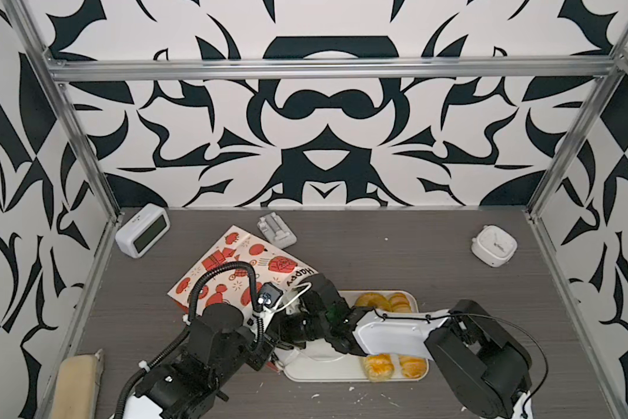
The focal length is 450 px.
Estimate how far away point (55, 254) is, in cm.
100.4
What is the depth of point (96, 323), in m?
1.029
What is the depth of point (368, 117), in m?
1.068
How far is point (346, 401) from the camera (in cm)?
89.1
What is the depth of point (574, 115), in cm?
105.8
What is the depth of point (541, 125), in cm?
107.9
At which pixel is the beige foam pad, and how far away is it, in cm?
(74, 403), 84.6 cm
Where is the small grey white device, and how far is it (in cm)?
(272, 226), 116.9 cm
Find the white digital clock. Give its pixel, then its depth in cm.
(139, 236), 107.9 cm
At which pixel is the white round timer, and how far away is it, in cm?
(496, 246), 110.9 cm
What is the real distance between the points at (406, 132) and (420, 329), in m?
0.644
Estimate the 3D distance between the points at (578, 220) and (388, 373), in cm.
63.0
